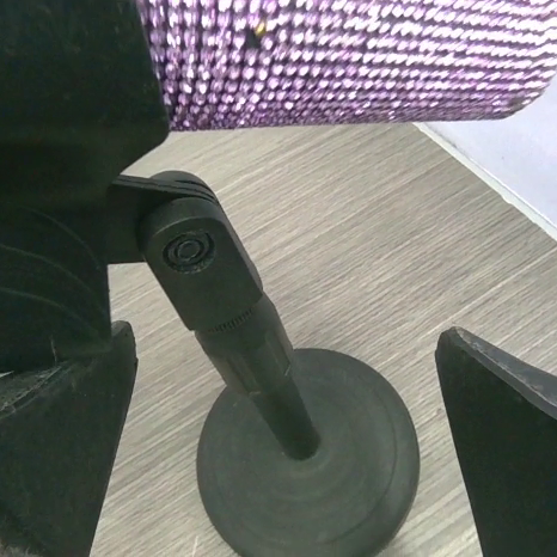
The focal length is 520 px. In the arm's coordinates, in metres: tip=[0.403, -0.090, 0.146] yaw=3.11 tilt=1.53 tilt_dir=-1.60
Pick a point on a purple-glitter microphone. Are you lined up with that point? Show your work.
Purple-glitter microphone: at (277, 54)
Where the gripper would land, going straight down: (284, 339)
Gap right in the image ≈ 0.016 m
Gap up in the image ≈ -0.008 m, after correcting for the viewing angle (in raw pixels, the point is above the landing spot)
Image right, in the arm's axes = (cos(yaw), sin(yaw)) = (cos(3.11), sin(3.11)) = (-1.000, 0.032)
Image up, in the arm's axes = (-sin(yaw), cos(yaw)) = (-0.032, -1.000)
Move = gap right × image right + gap up × image up = 0.016 × (-1.000, 0.032) + (-0.008) × (-0.032, -1.000) = (-0.016, 0.009) m
Target = tip + move = (0.403, -0.090) + (-0.016, 0.009) = (0.387, -0.081) m
Distance to move = √((-0.016)² + 0.009²) = 0.018 m
Lined up (within 0.02 m)? 0.018 < 0.02, so yes
